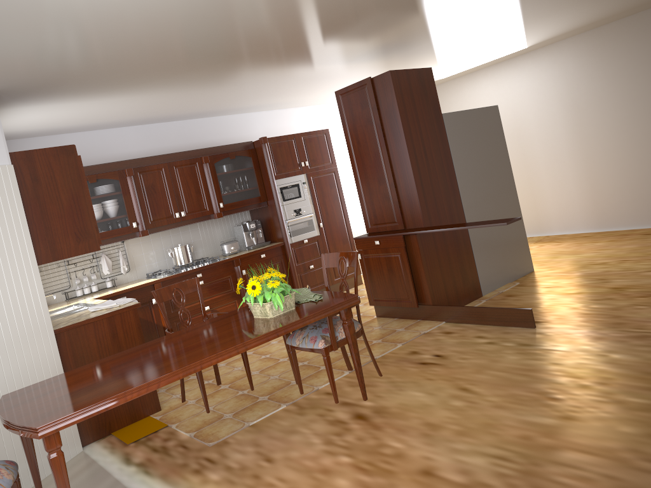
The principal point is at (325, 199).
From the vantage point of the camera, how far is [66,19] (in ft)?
9.14

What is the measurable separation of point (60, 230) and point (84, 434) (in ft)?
4.56

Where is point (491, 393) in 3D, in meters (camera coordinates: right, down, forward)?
(0.94, 1.10, 3.18)

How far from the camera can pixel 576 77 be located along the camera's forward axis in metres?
6.97

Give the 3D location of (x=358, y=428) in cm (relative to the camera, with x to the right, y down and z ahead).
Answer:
(18, 128, 313)

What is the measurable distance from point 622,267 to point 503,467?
344 cm

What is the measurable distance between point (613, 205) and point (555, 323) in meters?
3.49

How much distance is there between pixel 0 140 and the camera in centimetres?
365

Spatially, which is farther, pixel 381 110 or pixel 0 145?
pixel 381 110

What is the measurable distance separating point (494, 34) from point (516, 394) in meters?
3.81

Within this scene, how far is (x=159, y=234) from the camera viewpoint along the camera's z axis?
6.18 m

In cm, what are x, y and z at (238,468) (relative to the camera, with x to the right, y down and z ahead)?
(-46, 143, 298)

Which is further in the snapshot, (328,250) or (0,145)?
(328,250)

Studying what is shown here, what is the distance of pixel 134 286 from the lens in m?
5.33

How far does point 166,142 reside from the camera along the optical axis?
251 inches

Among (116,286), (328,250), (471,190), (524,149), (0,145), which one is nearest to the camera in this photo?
(0,145)

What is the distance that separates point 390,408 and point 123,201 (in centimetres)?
347

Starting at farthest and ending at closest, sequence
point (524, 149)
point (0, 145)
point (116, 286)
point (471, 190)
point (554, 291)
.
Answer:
1. point (524, 149)
2. point (116, 286)
3. point (471, 190)
4. point (554, 291)
5. point (0, 145)

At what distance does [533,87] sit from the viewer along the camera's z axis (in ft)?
24.4

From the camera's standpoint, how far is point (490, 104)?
26.1ft

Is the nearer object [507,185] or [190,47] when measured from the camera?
[190,47]

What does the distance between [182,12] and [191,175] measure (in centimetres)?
311

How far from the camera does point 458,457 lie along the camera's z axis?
2.59 metres
